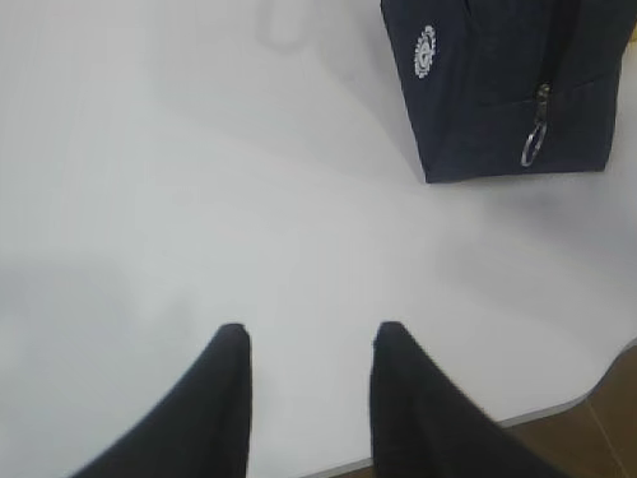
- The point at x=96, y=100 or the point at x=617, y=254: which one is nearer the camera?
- The point at x=617, y=254
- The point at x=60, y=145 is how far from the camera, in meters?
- Around 0.494m
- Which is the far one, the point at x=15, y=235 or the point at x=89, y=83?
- The point at x=89, y=83
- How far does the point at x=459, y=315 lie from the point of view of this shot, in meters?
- Around 0.390m
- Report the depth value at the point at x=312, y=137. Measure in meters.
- Around 0.476m
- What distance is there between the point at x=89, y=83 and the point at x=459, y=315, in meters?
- Around 0.363m
